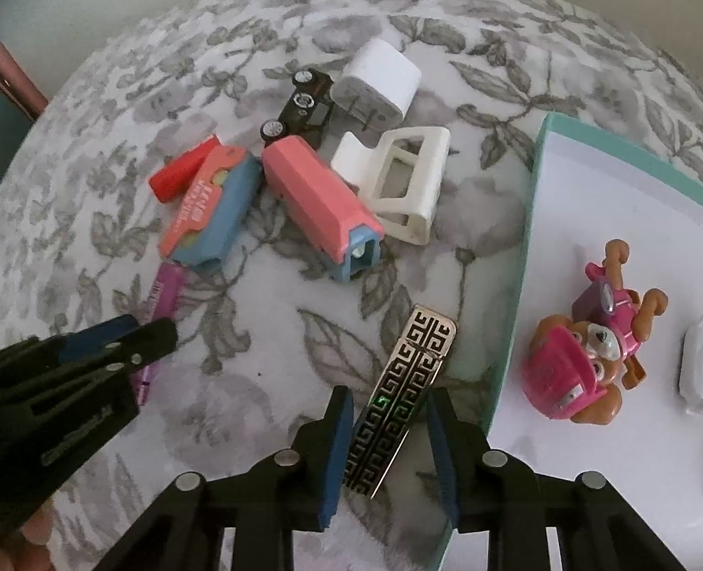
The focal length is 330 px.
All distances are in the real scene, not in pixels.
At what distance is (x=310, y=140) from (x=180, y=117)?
14.4 centimetres

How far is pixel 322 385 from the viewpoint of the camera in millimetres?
141

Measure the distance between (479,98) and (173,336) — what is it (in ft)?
0.73

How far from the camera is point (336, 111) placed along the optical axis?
179 mm

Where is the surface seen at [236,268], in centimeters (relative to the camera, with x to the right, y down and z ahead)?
(-6.0, -0.9, 16.6)

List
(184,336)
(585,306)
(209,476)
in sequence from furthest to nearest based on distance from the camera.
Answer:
(184,336) → (209,476) → (585,306)

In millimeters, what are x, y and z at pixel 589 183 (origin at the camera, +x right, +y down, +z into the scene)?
(128, -59, 142)

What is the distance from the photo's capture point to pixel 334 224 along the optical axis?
117 millimetres

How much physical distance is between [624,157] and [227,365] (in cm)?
23.5

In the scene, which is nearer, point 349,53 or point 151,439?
point 151,439

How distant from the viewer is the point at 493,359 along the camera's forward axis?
0.13 m

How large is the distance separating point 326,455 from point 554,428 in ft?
0.33

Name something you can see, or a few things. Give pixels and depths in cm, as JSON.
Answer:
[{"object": "gold key-pattern lighter", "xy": [406, 402], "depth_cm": 12.7}]

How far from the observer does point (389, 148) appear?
14.5cm

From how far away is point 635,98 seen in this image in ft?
0.49

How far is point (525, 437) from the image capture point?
0.380 ft

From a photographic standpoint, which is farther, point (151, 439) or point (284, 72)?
point (284, 72)

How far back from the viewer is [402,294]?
0.481 feet
